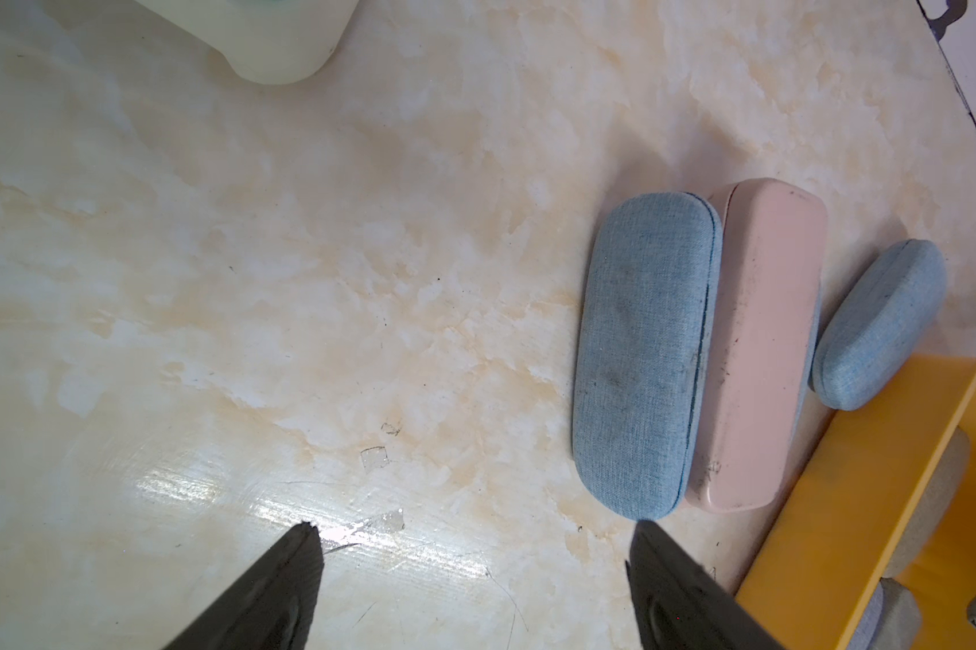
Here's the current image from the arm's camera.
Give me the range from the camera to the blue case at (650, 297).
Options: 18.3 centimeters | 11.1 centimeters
18.3 centimeters

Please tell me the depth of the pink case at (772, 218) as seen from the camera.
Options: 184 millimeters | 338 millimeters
184 millimeters

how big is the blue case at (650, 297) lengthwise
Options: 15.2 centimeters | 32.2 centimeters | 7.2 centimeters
15.2 centimeters

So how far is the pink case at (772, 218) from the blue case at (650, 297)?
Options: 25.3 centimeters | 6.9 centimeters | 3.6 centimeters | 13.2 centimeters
6.9 centimeters

